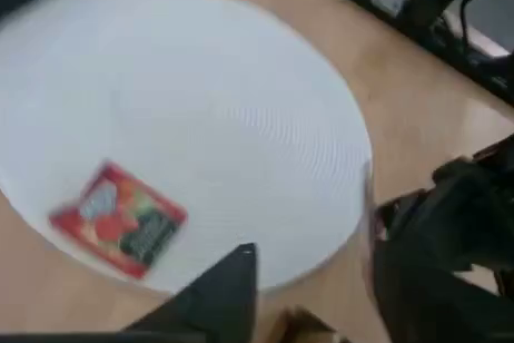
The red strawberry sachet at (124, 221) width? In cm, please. 7.3 centimetres
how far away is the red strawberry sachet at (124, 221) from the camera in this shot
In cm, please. 27.6 centimetres
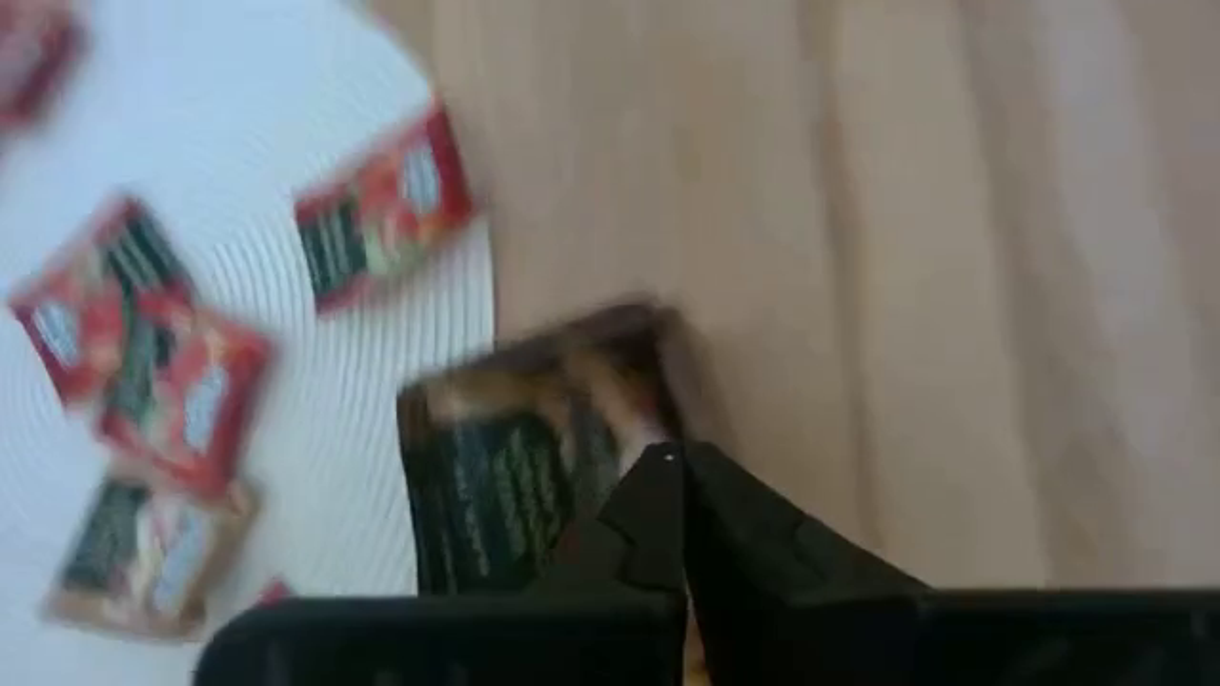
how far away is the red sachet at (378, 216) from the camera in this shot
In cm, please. 22.7 centimetres
